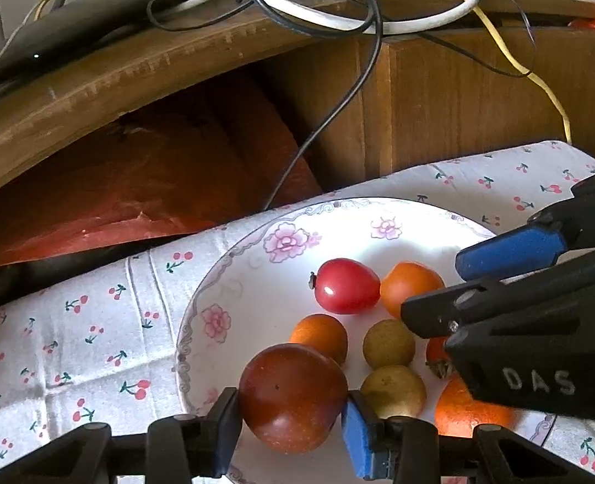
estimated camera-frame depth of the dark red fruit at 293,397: 128 mm
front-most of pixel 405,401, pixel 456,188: Pixel 405,401
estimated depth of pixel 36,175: 277 mm
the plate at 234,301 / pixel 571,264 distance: 167 mm
